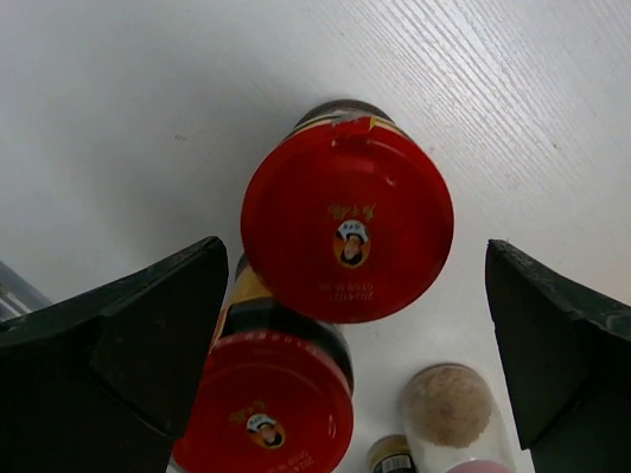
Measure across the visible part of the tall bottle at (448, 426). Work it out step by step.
True size ≈ 6.0 cm
Opposite edges: (406, 437), (500, 414)
Size in the image = √((500 − 406)² + (437 − 414)²) = 97 px
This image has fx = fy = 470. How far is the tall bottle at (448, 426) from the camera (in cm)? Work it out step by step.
Distance from the camera = focal length × true size ÷ size in the image = 470 × 6.0 ÷ 97 = 29.1 cm
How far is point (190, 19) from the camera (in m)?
0.25
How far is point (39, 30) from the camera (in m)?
0.24
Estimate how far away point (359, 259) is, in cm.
14.4
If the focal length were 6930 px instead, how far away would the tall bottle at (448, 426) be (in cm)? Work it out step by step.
Distance from the camera = focal length × true size ÷ size in the image = 6930 × 6.0 ÷ 97 = 428.7 cm
